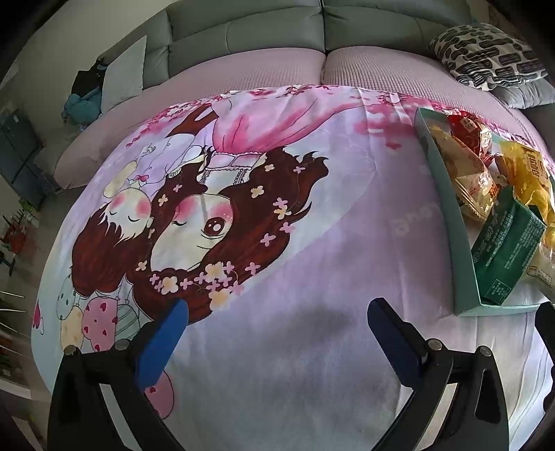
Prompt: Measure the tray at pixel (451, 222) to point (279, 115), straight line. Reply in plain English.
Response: Measured in 3D, the distance from the tray at pixel (451, 222) to point (279, 115) is 0.232 m.

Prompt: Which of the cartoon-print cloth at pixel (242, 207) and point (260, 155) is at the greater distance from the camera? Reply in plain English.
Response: Of the cartoon-print cloth at pixel (242, 207) and point (260, 155), the more distant from the viewpoint is point (260, 155).

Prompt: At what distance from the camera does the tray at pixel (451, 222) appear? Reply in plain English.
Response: The distance between the lens and the tray at pixel (451, 222) is 0.123 m.

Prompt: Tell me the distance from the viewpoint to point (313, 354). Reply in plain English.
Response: The distance between the lens and point (313, 354) is 0.112 m.

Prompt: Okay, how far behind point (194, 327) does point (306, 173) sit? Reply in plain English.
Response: The additional distance from the camera to point (306, 173), beyond point (194, 327), is 0.051 m.

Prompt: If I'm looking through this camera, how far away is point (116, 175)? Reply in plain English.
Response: Point (116, 175) sits 0.246 m from the camera.

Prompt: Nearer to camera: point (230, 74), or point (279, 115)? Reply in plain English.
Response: Between point (230, 74) and point (279, 115), the one that comes first in depth is point (279, 115).

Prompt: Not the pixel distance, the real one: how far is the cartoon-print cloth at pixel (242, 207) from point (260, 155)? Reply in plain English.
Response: The vector from the cartoon-print cloth at pixel (242, 207) to point (260, 155) has a length of 0.069 m.

